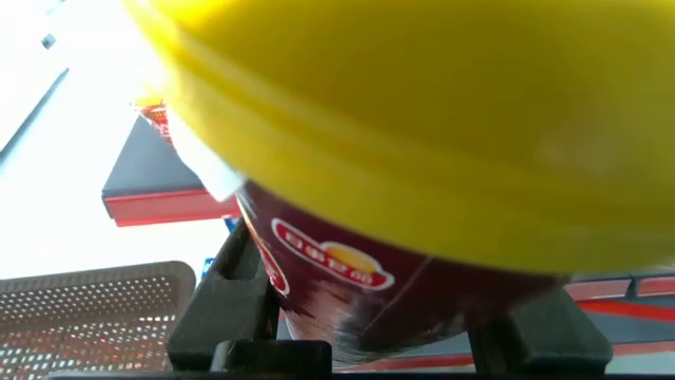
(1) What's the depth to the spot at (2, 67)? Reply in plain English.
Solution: That's 162.6 centimetres.
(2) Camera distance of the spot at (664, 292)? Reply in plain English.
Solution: That's 66.3 centimetres.
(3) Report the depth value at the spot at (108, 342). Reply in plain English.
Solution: The depth is 42.4 centimetres.
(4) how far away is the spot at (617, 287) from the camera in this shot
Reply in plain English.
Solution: The camera is 65.2 centimetres from the spot at (617, 287).
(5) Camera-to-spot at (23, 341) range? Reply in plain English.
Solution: 43.0 centimetres, roughly.
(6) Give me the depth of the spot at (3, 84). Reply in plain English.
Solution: I'd estimate 162.2 centimetres.
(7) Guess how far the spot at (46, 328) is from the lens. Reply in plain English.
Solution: Estimated at 43.3 centimetres.
